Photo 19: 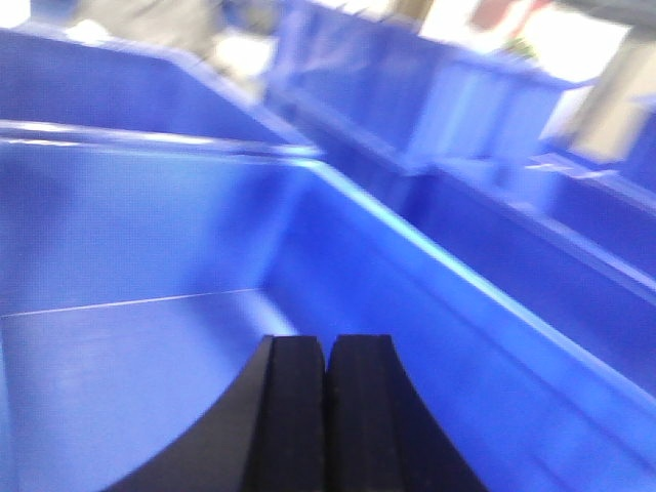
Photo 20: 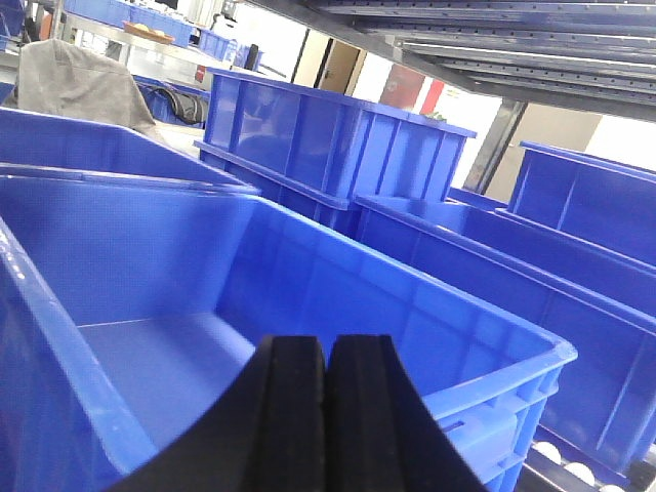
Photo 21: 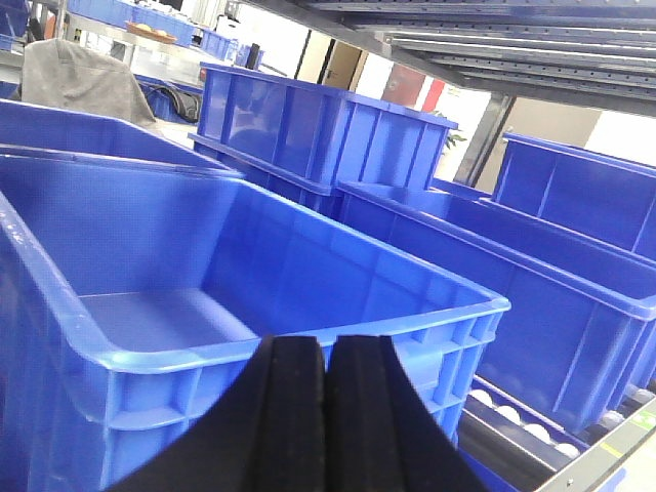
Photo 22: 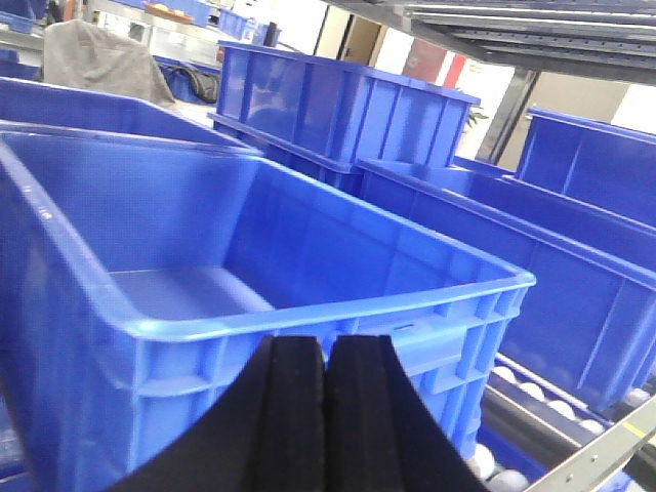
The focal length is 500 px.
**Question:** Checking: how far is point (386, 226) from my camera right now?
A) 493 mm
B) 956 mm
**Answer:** A

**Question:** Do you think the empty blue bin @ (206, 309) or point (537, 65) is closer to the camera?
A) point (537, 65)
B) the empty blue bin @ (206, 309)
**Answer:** B

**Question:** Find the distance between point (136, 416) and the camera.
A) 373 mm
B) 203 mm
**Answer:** B

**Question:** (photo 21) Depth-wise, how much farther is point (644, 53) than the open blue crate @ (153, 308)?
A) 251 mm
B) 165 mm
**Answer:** A

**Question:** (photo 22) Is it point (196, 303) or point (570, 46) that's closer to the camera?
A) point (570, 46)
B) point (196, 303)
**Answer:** B

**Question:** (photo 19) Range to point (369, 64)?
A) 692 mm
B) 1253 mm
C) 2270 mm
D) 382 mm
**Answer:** A

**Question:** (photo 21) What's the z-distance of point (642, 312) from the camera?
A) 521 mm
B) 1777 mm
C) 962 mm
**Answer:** A

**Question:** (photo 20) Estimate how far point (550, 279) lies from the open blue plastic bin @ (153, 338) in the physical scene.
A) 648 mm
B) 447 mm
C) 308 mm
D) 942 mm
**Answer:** B

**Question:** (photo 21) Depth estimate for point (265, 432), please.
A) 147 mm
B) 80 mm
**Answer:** B

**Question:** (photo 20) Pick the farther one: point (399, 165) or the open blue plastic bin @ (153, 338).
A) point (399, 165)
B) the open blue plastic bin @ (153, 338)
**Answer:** A

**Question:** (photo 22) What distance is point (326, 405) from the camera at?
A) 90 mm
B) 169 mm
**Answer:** A

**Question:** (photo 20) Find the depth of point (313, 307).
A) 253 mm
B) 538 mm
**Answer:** B

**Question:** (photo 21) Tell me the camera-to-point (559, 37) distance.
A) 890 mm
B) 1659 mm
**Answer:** A

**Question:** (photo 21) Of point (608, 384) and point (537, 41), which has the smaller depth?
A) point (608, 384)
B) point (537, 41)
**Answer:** A

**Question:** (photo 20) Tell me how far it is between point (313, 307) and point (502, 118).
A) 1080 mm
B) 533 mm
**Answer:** A

